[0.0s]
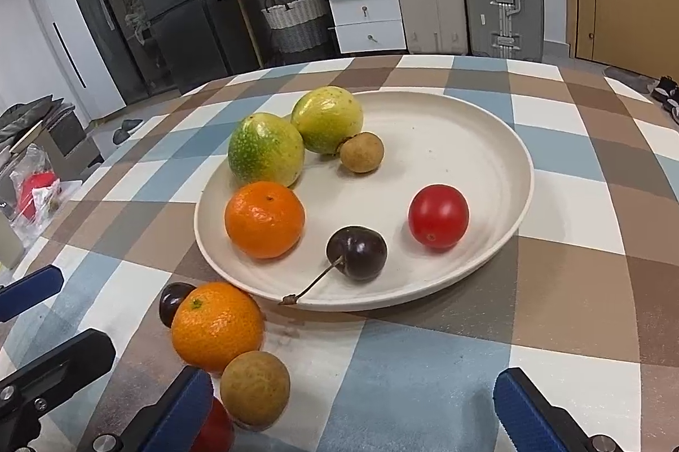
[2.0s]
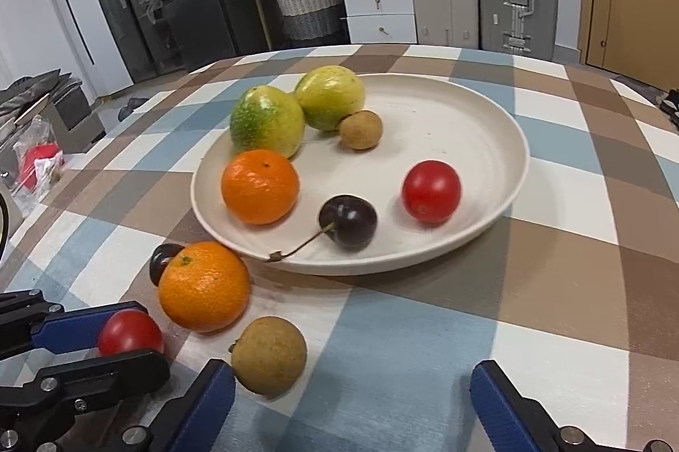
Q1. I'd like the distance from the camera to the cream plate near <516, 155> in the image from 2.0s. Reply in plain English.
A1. About 167 mm from the camera.

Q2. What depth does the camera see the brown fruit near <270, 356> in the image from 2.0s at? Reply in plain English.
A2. It's roughly 114 mm from the lens.

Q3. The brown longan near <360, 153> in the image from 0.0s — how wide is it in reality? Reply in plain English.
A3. About 29 mm.

